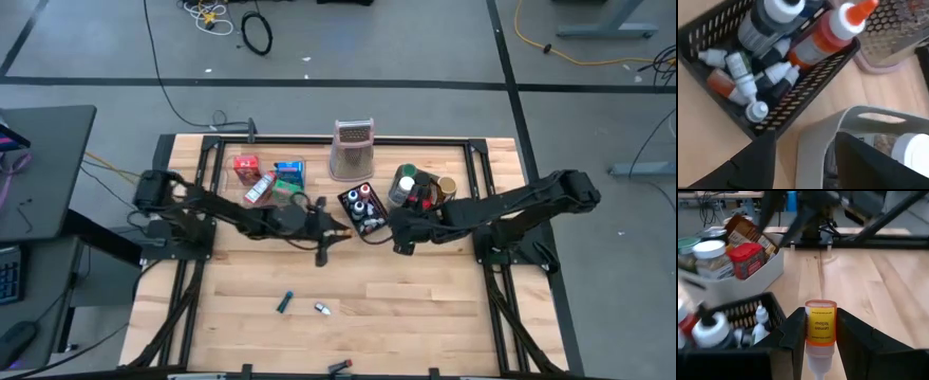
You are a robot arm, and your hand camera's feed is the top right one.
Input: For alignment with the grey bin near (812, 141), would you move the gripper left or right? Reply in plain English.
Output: With the gripper as reference, the grey bin near (812, 141) sits to the right.
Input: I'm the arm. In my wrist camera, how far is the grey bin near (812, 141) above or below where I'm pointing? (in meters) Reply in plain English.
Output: In the end effector frame, the vertical misalignment between the approach axis and the grey bin near (812, 141) is 0.062m down.
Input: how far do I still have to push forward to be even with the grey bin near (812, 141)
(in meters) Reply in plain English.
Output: Along the tool axis, the grey bin near (812, 141) sits beyond the tool tip by 0.102m.
